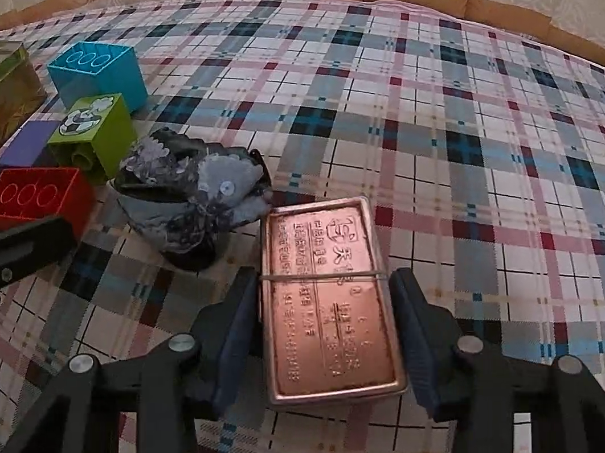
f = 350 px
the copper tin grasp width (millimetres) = 41
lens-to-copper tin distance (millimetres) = 106
